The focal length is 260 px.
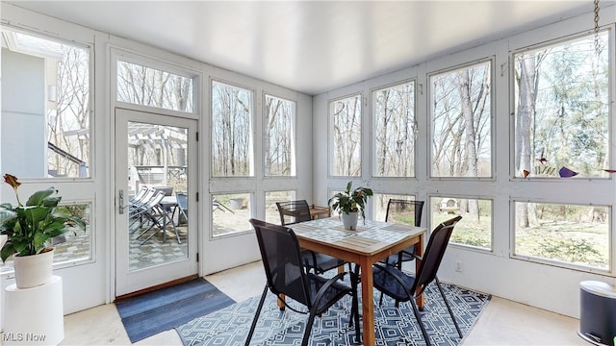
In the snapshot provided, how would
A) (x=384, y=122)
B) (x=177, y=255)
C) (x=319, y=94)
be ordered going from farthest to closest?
(x=319, y=94) > (x=384, y=122) > (x=177, y=255)

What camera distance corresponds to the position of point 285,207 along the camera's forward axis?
3129 mm

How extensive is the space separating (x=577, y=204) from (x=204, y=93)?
13.6 ft

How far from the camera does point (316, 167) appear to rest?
4832 millimetres

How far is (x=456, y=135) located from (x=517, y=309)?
75.5 inches

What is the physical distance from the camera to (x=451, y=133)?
3.23 metres

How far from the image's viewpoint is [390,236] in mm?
2230

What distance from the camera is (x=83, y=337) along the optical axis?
6.95 feet

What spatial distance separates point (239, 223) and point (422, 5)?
3334 millimetres

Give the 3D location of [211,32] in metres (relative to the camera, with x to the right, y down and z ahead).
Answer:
(-0.97, -1.41, 2.62)

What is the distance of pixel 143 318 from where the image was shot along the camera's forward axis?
7.88 ft

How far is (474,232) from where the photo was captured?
3.04m

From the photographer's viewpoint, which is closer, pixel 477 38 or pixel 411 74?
pixel 477 38

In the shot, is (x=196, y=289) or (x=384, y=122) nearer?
(x=196, y=289)

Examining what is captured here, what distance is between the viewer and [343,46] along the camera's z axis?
294cm

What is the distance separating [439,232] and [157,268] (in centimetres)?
300

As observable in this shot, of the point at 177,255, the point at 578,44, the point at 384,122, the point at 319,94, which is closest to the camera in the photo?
the point at 578,44

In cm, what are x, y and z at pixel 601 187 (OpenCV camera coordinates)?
(257, 13, 229)

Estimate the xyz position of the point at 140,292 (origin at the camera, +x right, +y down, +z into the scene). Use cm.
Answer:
(-184, 132, 288)

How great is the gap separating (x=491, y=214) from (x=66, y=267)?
435 cm

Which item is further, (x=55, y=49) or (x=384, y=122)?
(x=384, y=122)

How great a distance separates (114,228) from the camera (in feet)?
8.95

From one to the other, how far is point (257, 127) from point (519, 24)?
10.7ft
